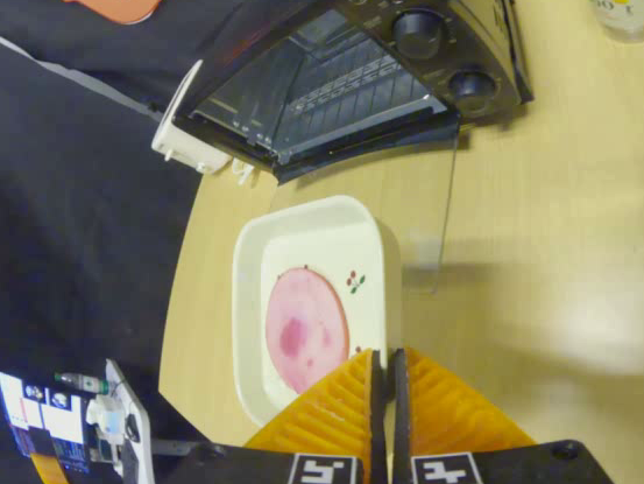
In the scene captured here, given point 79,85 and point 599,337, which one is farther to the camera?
point 79,85

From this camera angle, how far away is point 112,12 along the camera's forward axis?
1.926 ft

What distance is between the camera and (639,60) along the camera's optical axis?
0.646 ft

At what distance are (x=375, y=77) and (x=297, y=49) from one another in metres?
0.20

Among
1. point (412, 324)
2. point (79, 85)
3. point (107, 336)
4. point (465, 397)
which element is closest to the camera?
point (465, 397)

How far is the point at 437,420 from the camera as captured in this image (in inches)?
3.74

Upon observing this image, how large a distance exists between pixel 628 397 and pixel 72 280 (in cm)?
145.2

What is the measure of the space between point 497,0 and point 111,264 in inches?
55.35

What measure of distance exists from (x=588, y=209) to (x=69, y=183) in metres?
1.23

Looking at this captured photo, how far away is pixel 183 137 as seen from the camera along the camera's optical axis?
2.162ft

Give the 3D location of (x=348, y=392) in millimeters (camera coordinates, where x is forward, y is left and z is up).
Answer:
(117, -7, -57)

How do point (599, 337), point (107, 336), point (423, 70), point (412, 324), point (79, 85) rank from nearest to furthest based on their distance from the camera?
point (599, 337) < point (423, 70) < point (412, 324) < point (79, 85) < point (107, 336)

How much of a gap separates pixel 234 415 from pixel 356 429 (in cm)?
48.8

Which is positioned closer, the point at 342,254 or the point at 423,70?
the point at 342,254

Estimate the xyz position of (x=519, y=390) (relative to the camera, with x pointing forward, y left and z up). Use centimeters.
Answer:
(22.0, -13.2, -12.3)

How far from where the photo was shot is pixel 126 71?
818 millimetres

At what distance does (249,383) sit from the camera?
0.738 ft

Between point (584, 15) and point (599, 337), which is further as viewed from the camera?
point (584, 15)

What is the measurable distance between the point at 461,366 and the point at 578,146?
21.8cm

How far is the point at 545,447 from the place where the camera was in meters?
0.06

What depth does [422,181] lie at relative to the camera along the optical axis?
352 mm

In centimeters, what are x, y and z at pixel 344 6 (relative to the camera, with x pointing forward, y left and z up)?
(19.8, -0.8, 17.0)

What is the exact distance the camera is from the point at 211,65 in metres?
0.35
